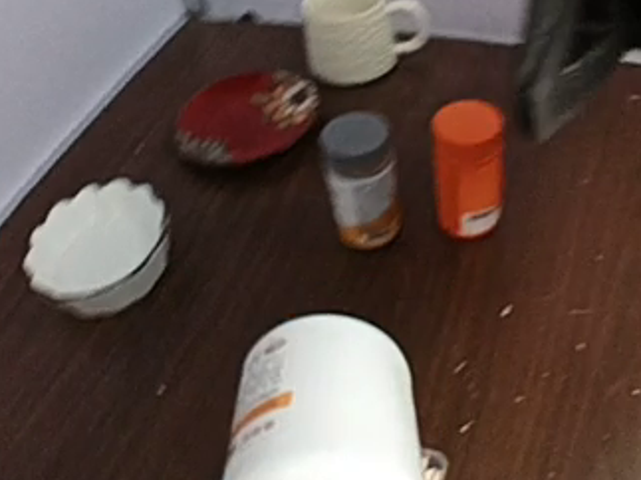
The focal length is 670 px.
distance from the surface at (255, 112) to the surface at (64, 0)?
280 mm.
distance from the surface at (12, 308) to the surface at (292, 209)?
284 mm.
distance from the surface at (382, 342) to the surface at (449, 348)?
380 mm.
